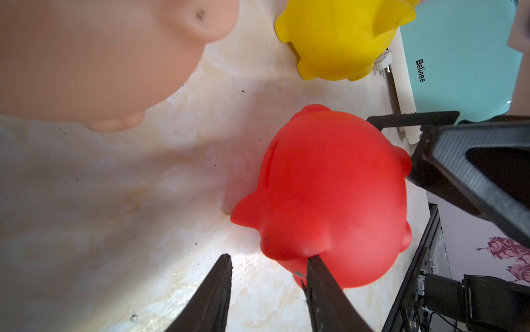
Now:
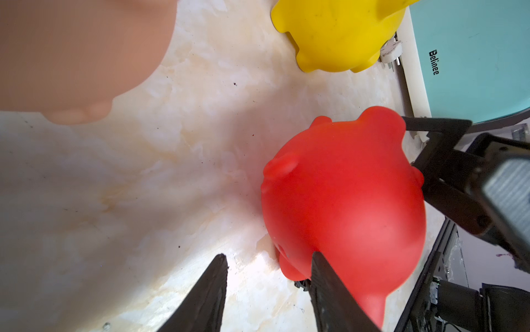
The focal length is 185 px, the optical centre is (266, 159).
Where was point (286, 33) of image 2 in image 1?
[288, 43]
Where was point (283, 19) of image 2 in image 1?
[287, 31]
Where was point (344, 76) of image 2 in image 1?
[340, 83]
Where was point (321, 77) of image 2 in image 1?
[319, 84]
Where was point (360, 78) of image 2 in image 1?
[354, 84]
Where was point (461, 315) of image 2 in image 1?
[445, 305]
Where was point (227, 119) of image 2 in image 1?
[236, 124]
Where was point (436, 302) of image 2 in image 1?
[422, 293]
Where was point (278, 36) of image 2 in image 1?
[281, 46]
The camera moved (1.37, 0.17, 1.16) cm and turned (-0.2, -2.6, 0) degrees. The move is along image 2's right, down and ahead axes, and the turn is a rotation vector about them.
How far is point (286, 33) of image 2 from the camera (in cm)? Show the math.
Same point in image 1: (288, 43)
Lens distortion: small, but non-square pixels can throw off triangulation
Estimated depth ~ 20.8 cm
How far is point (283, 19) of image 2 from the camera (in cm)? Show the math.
Same point in image 1: (287, 31)
Lens distortion: small, but non-square pixels can throw off triangulation
Estimated depth ~ 18.9 cm
